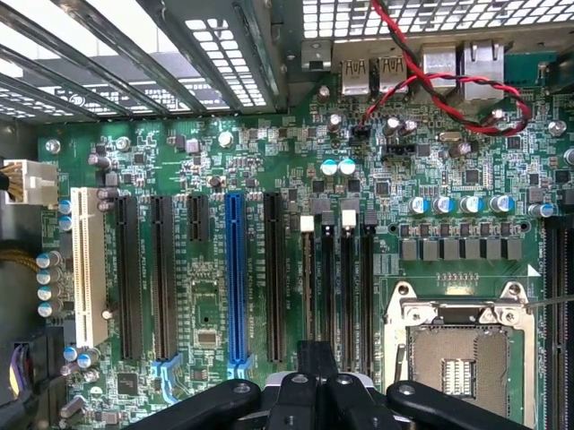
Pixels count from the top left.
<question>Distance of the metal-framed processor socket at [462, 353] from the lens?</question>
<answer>0.184m.</answer>
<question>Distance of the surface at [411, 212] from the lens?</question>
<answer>0.186m.</answer>
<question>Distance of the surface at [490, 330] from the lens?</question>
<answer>0.182m.</answer>
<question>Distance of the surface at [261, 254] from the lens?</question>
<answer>0.194m.</answer>
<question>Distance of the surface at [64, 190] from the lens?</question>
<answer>0.201m.</answer>
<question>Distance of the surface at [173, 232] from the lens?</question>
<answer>0.197m.</answer>
